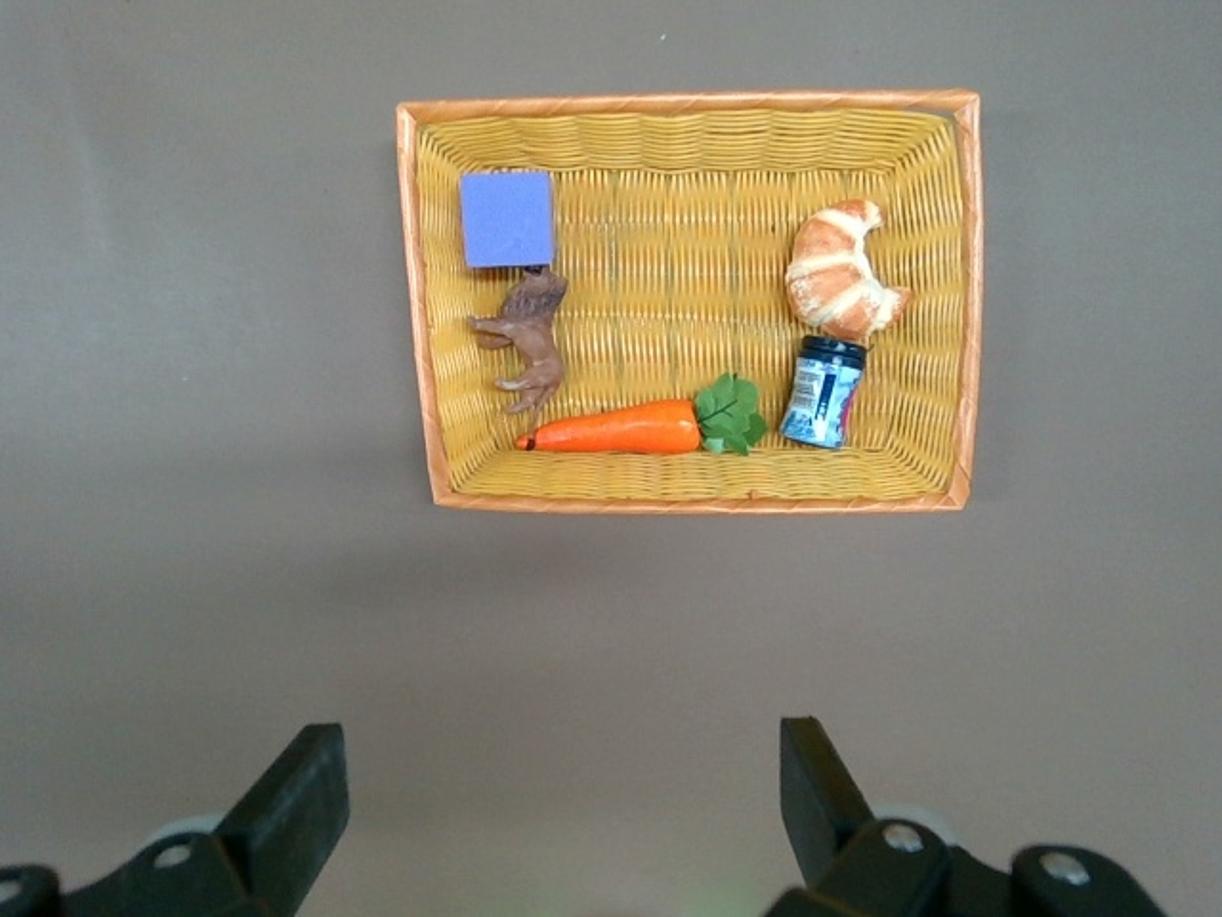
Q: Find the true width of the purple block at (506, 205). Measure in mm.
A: 60 millimetres
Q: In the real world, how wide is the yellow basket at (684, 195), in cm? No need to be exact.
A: 39 centimetres
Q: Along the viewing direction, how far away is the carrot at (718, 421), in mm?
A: 554 millimetres
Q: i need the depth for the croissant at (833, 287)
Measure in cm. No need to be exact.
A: 52 centimetres
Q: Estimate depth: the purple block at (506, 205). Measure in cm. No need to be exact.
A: 50 centimetres
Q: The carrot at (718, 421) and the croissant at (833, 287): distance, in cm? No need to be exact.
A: 12 centimetres
